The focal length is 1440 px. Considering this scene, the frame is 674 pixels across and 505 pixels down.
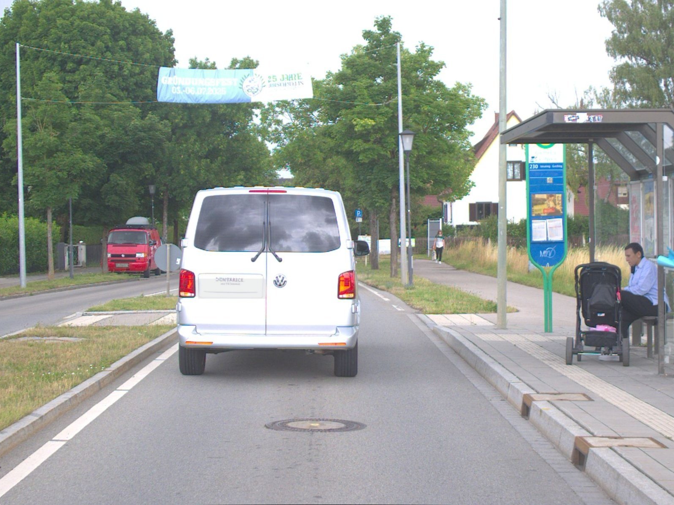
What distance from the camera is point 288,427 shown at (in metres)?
11.3

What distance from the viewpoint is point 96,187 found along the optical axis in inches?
1817

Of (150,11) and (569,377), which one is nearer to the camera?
(569,377)

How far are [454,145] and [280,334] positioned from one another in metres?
32.0

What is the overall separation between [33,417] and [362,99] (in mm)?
35307

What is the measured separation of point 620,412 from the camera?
11130mm

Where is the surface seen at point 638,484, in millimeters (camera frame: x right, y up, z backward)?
(1676, -1281, -8049)

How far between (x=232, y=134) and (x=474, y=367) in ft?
179

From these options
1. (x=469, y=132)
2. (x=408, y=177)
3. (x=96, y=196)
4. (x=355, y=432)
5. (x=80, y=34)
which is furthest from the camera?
(x=80, y=34)

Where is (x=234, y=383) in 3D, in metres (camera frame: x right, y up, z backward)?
(-1.02, -1.29, -14.29)

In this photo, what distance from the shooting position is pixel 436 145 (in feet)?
147

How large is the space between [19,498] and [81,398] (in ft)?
13.0

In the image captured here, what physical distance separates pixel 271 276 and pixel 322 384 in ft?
4.27

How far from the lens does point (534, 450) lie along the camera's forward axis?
404 inches

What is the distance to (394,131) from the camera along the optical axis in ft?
147

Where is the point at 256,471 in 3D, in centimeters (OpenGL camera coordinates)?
(-51, -139, -923)

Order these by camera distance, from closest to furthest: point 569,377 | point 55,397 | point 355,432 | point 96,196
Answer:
point 355,432
point 55,397
point 569,377
point 96,196

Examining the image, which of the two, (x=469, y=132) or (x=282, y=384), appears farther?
(x=469, y=132)

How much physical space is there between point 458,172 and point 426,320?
855 inches

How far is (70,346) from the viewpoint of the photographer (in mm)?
18389

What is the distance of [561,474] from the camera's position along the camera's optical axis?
30.1 feet

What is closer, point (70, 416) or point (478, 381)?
point (70, 416)

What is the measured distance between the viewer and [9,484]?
853cm
